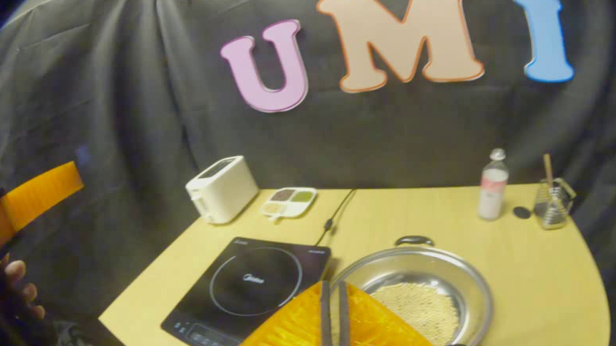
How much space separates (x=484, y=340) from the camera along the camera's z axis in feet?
0.786

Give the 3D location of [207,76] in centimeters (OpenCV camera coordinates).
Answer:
(-33.0, -35.2, 71.4)

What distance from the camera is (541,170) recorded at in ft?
1.735

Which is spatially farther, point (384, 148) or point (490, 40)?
point (384, 148)

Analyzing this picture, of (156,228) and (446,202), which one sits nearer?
(446,202)

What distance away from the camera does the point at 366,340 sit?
7.9 centimetres

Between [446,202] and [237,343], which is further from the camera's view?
[446,202]

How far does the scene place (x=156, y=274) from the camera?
22.17 inches

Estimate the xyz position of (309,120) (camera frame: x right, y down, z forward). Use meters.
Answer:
(0.003, -0.169, 0.699)

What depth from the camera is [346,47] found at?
559 mm

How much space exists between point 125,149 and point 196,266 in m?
0.546

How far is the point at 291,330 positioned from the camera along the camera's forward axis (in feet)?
0.286

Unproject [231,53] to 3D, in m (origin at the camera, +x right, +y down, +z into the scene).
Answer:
(-0.231, -0.393, 0.641)

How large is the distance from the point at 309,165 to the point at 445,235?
1.500 feet

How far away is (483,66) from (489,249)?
0.504 m

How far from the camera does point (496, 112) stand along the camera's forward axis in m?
0.514

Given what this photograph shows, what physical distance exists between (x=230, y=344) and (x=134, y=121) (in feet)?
2.623

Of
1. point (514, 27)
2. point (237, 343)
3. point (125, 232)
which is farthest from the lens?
point (125, 232)

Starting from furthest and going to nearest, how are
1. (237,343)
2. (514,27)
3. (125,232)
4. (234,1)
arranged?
1. (125,232)
2. (234,1)
3. (514,27)
4. (237,343)

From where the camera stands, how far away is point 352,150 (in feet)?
2.358

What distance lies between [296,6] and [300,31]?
8.4 centimetres

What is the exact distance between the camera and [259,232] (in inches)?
27.09

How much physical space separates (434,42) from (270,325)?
67.1 centimetres
